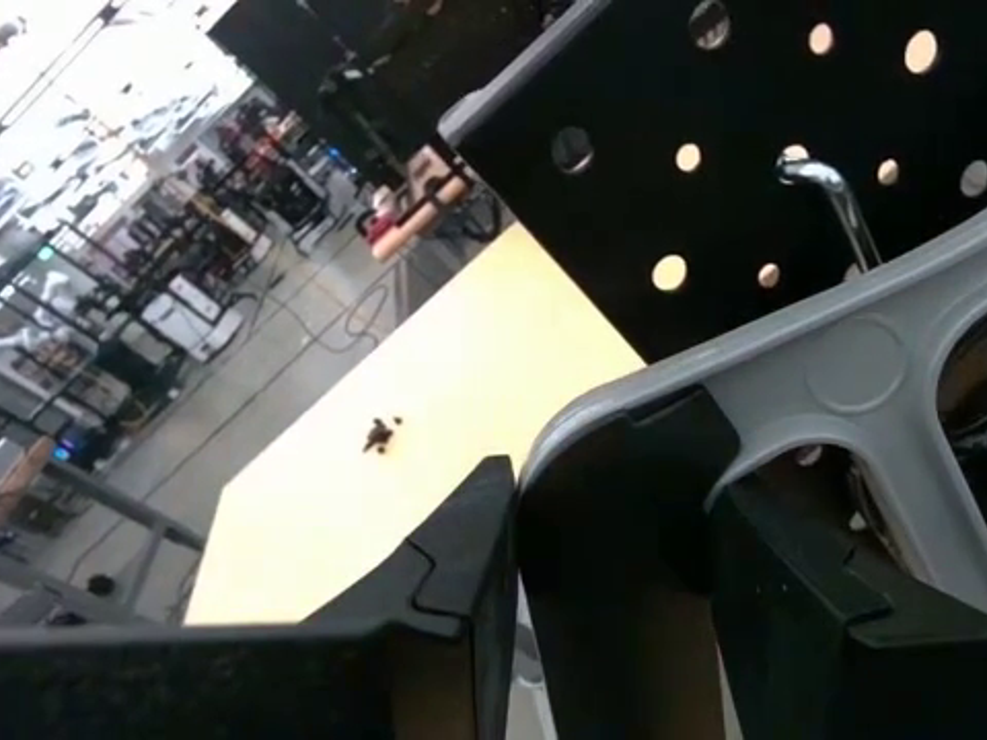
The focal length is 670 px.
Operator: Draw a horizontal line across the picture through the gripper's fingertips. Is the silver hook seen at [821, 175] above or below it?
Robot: In the picture, the silver hook seen at [821, 175] is above the gripper's fingertips.
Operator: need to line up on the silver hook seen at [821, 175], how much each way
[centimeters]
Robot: Slide 2.9 cm right and 5.0 cm up.
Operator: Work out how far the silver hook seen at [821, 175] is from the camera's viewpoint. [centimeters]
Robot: Close to 10.1 cm.
